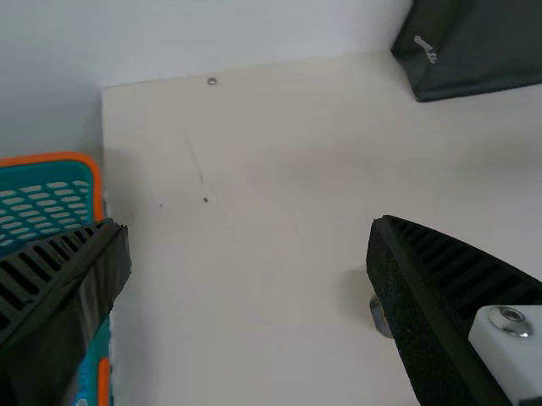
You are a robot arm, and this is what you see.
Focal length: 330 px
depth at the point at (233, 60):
52.4 centimeters
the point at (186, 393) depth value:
34.4 centimeters
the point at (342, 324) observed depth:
38.2 centimeters
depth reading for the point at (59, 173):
42.6 centimeters
